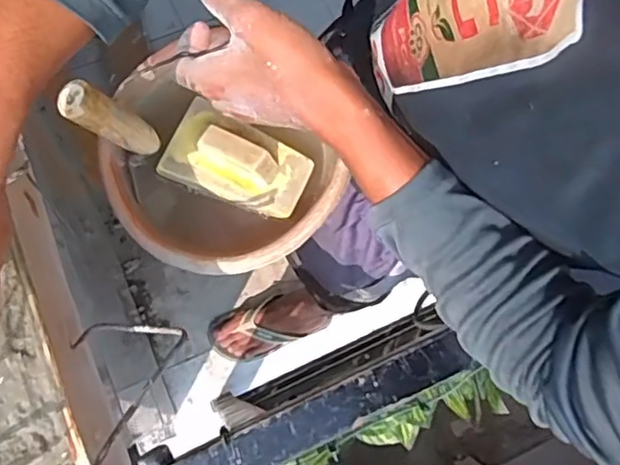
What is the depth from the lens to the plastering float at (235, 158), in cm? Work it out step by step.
Edge pixels: (173, 134), (301, 199)
Real span across the line of sight ≈ 14.1 cm
Span in the image = sqrt((301 - 173)^2 + (199 - 134)^2) = 144 px
Focal length ≈ 610 px
Depth = focal length * real span / span in the image = 610 * 14.1 / 144 = 59.7 cm
